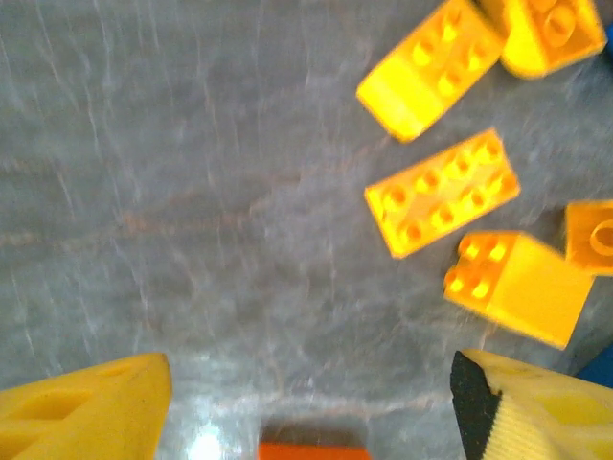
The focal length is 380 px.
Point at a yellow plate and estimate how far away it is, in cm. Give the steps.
Pixel: (442, 195)
Edges: (378, 225), (509, 162)
Size in pixels = √((509 − 378)² + (225 − 162)²) = 145 px
Actual size ≈ 6.6 cm
Depth = focal length × actual size / size in pixels = 380 × 6.6 / 145 = 17.3 cm
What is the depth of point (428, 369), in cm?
17.0
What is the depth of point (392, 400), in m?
0.167
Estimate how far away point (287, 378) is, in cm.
15.9
